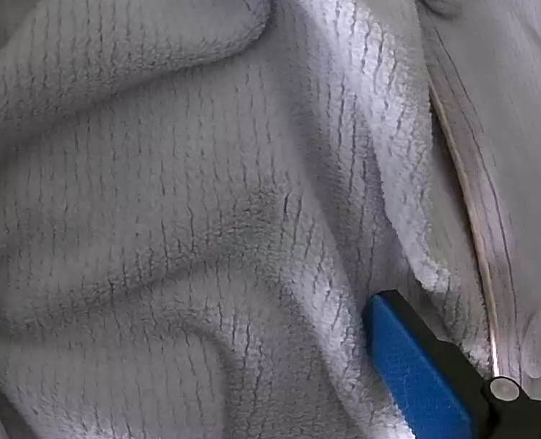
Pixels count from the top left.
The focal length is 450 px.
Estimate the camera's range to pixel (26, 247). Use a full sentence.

In this image, the depth of pixel (26, 247) is roughly 8.7 cm.

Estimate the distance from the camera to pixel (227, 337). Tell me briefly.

The camera is separated from pixel (227, 337) by 10.0 cm.

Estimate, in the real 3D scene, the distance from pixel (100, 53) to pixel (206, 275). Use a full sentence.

Taking depth into account, pixel (100, 53) and pixel (206, 275) are 5.5 cm apart.

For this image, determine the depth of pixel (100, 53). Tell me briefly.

The image puts pixel (100, 53) at a depth of 8.3 cm.

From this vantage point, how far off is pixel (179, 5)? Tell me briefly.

Pixel (179, 5) sits 9.1 cm from the camera.

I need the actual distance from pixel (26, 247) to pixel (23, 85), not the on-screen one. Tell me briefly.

Straight-line distance, pixel (26, 247) to pixel (23, 85): 3.6 cm.

